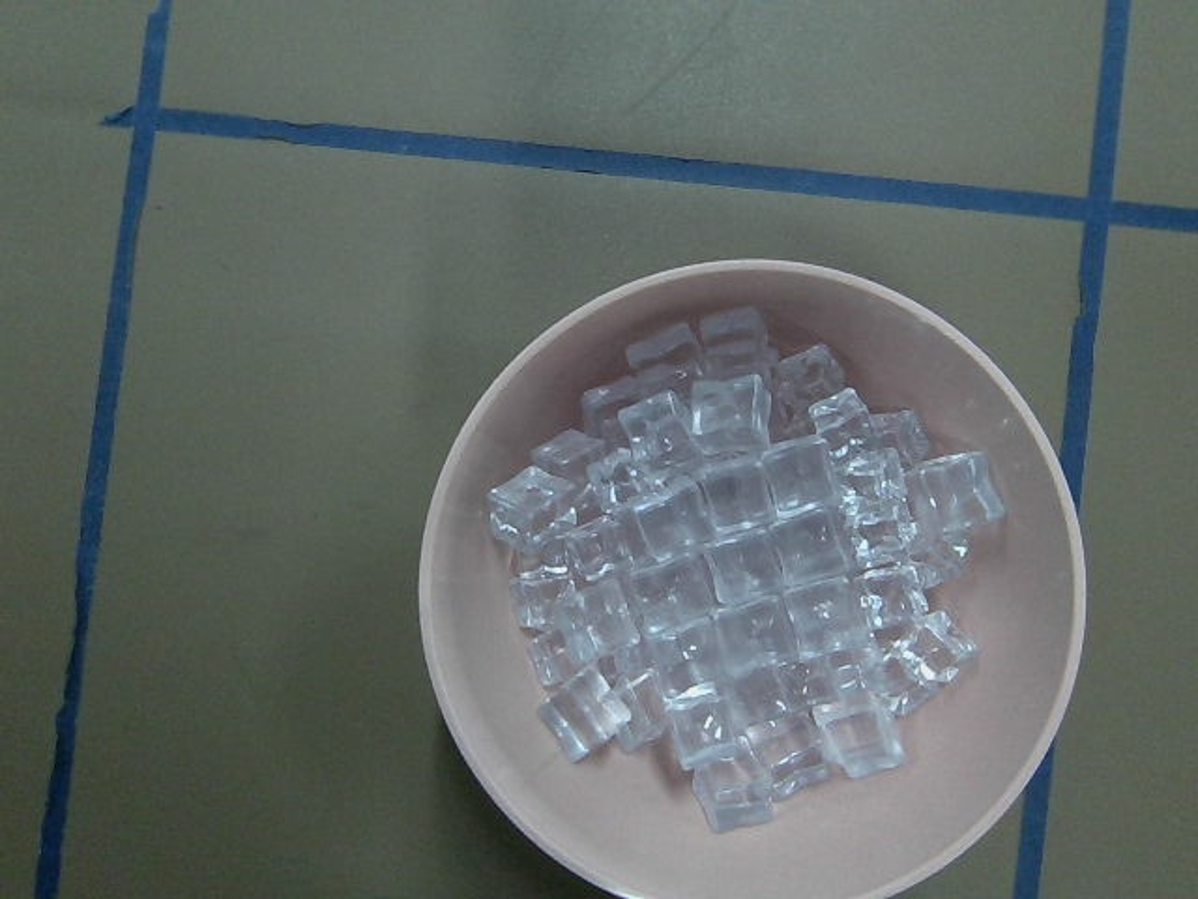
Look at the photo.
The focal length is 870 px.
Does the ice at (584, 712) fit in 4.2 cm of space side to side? Yes
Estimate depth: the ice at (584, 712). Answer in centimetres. Roughly 31.5 cm
